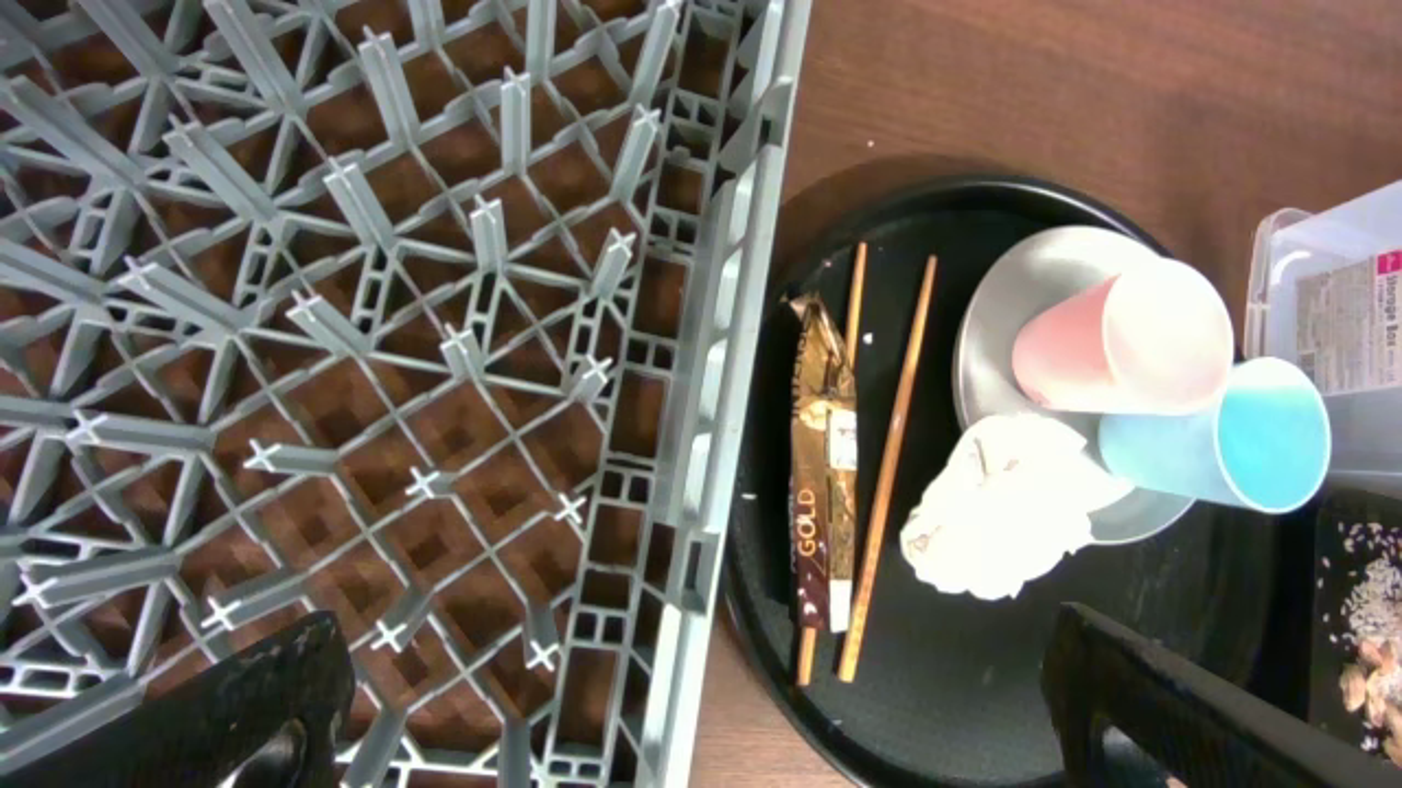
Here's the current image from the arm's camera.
1. The pink cup located at column 1122, row 351 remains still. In the picture, must the white tissue travel down or up to get to it?
1) up
2) down
1
2. Direction check: does moving the small pale blue cup located at column 1238, row 456 to the white tissue mean going left or right in the image?
1) right
2) left
2
3. With the gripper fingers opening to 3 cm, is the pink cup located at column 1122, row 351 too wide to fit between them?
1) No
2) Yes
2
